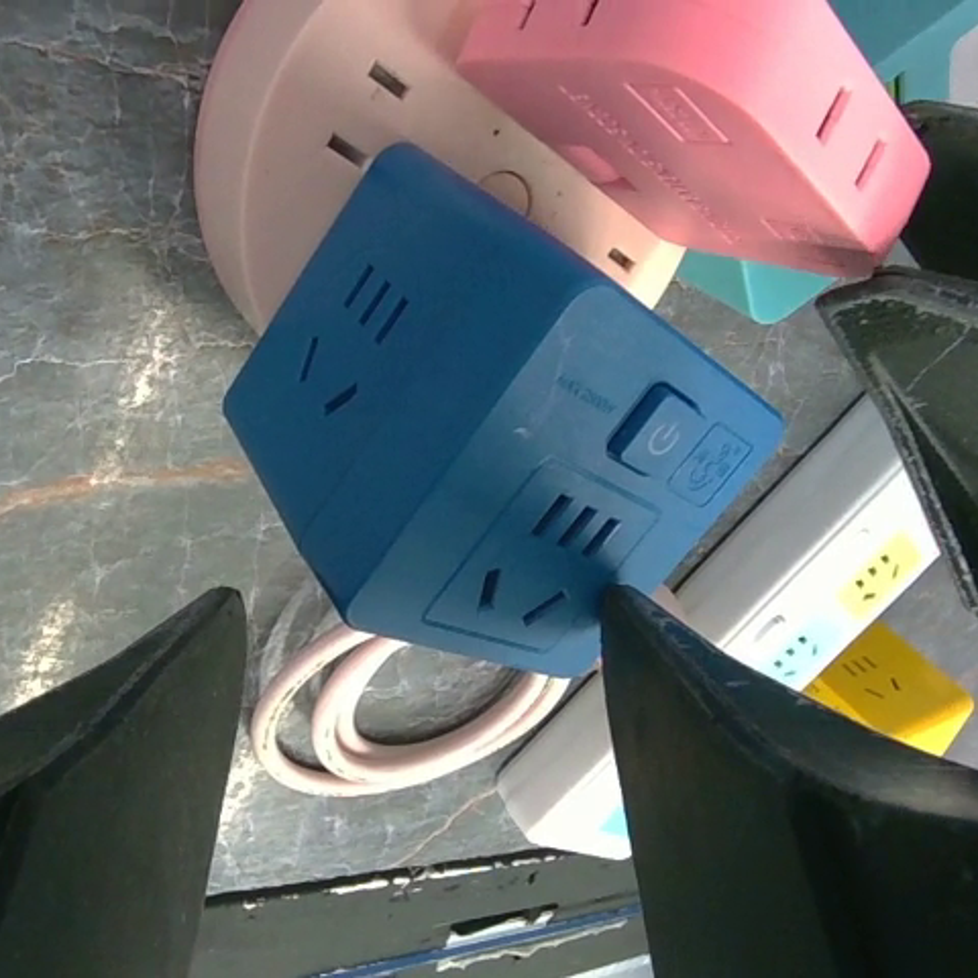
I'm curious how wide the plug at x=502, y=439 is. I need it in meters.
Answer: Maybe 0.076 meters.
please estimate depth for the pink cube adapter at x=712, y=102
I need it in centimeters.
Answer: Around 11.1 centimeters.
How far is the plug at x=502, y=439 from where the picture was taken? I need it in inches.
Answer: It's roughly 4.6 inches from the lens.
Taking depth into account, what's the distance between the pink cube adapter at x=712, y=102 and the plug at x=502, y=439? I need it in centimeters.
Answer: About 5.0 centimeters, straight-line.
